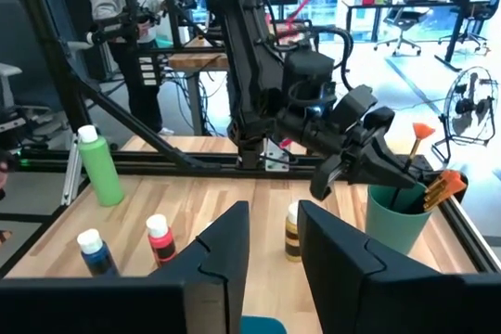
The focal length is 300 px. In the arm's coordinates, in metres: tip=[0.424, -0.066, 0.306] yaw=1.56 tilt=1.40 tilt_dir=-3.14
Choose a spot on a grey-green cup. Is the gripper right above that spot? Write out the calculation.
Grey-green cup: at (399, 218)
Going straight down, the gripper lands: below the picture
Gap right in the picture ≈ 0.168 m
Gap up in the picture ≈ 0.215 m
Picture right, in the arm's axes = (cos(yaw), sin(yaw)) = (cos(1.56), sin(1.56)) = (0.011, 1.000)
Picture up, in the arm's axes = (-sin(yaw), cos(yaw)) = (-1.000, 0.011)
Move = gap right × picture right + gap up × picture up = 0.168 × (0.011, 1.000) + 0.215 × (-1.000, 0.011) = (-0.213, 0.170) m
Target = tip + move = (0.424, -0.066) + (-0.213, 0.170) = (0.211, 0.104) m
Distance to move = √((-0.213)² + 0.170²) = 0.273 m
Lined up (within 0.02 m)? 0.273 ≥ 0.02, so no
